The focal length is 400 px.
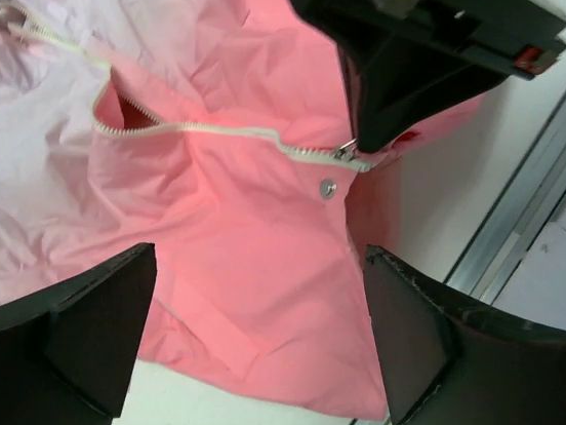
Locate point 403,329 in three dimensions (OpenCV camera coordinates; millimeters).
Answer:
(31, 30, 104)

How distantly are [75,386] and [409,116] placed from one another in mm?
173

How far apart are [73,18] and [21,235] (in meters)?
0.270

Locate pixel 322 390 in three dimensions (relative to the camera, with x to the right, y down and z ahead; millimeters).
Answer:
(30, 134, 304)

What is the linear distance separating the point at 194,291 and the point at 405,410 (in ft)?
0.961

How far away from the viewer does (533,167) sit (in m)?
0.353

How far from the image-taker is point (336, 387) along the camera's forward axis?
0.986 feet

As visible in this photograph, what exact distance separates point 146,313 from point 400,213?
0.281 m

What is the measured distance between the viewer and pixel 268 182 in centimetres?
30.3

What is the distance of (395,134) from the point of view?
0.204 metres

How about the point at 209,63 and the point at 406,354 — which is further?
the point at 209,63

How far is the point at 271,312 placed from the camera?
324 mm

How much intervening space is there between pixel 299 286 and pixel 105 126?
0.749ft

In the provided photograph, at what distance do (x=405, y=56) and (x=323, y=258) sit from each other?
169mm

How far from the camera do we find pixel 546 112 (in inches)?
14.10

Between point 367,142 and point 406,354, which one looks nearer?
point 406,354

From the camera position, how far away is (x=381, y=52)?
15.0cm

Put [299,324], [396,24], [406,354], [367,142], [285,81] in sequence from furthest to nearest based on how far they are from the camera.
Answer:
[285,81]
[299,324]
[367,142]
[396,24]
[406,354]

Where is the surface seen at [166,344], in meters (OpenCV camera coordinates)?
(-0.104, 0.118, 0.358)

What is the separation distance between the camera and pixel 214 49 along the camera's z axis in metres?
0.389

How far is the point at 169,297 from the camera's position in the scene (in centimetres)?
37.4

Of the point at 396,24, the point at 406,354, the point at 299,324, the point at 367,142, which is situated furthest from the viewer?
the point at 299,324
